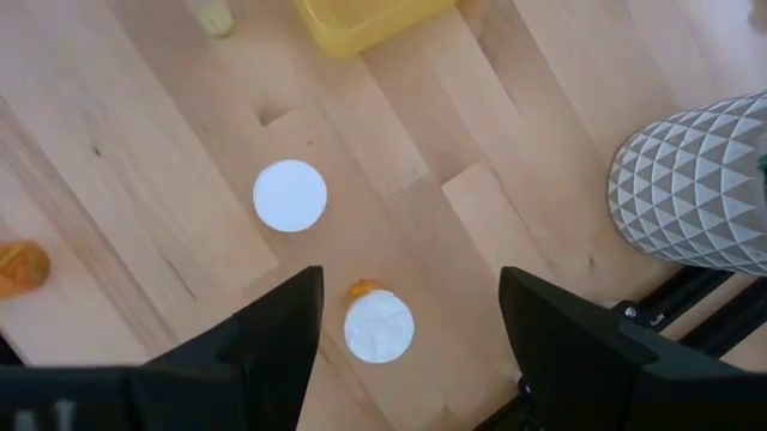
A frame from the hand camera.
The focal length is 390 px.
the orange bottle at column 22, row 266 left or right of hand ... left
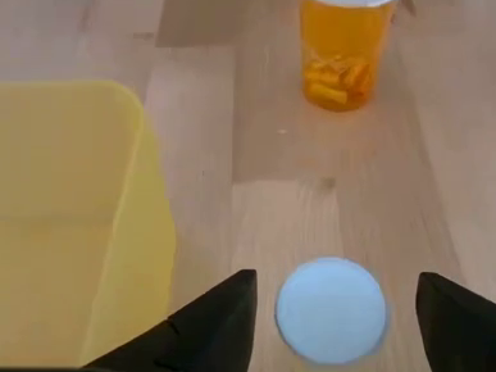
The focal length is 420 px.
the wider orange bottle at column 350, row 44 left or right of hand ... right
